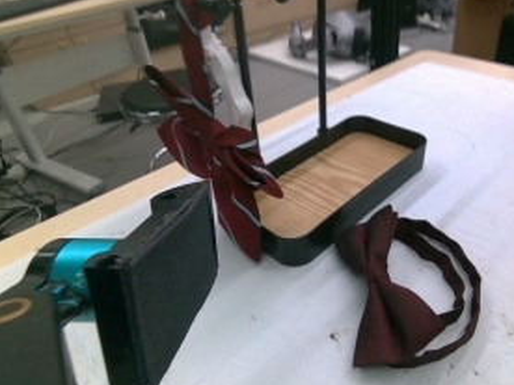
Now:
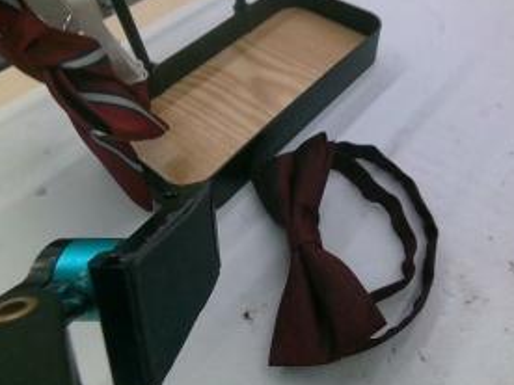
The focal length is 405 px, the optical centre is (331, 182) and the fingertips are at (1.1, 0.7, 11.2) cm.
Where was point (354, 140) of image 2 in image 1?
[411, 217]
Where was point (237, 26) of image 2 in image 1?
[319, 143]
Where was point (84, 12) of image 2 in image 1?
[247, 118]
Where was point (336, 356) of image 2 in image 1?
[406, 354]
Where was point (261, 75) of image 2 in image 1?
[337, 175]
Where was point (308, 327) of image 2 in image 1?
[384, 335]
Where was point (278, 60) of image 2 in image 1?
[349, 165]
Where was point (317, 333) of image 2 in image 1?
[391, 339]
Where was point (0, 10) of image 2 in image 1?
[203, 118]
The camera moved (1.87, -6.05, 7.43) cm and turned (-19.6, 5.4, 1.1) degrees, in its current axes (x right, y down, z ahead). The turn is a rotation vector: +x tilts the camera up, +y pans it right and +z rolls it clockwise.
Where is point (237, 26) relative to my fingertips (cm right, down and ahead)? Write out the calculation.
In image 1: (319, 143)
Lens distortion: small
Without the rotation = (319, 143) rotated by (19.6, -5.4, -1.1) degrees = (275, -8)
Disparity in x = 275 - 237 = 38 px
Pixels from centre = 275 - 331 = -56 px
Depth = (focal length × move right - pixels from centre × move ahead) / disparity = (405 × 1.87 - (-56) × 7.43) / 38 = (757.35 - (-416.08)) / 38 = 1173.43 / 38 = 30.9 cm
Right of the camera = (x - centre x) × depth / focal length = (237 - 331) × 30.9 / 405 = -7.2 cm
Down from the camera = (y - centre y) × depth / focal length = (26 - 182) × 30.9 / 405 = -11.9 cm
From the fingertips = (right, down, depth) - fingertips = (-7.2, -11.9, 30.9) - (1.1, 0.7, 11.2) = (-8.3, -12.6, 19.7) cm
Would the fingertips close on that exact spot? no
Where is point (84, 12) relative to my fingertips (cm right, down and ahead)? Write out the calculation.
In image 1: (247, 118)
Lens distortion: small
Without the rotation = (247, 118) rotated by (19.6, -5.4, -1.1) degrees = (190, -40)
Disparity in x = 190 - 84 = 106 px
Pixels from centre = 190 - 331 = -141 px
Depth = (focal length × move right - pixels from centre × move ahead) / disparity = (405 × 1.87 - (-141) × 7.43) / 106 = (757.35 - (-1047.63)) / 106 = 1804.98 / 106 = 17.0 cm
Right of the camera ≈ -10.5 cm
Down from the camera ≈ -7.3 cm
From the fingertips = (right, down, depth) - fingertips = (-10.5, -7.3, 17.0) - (1.1, 0.7, 11.2) = (-11.6, -8.0, 5.8) cm
Would the fingertips close on that exact spot? no
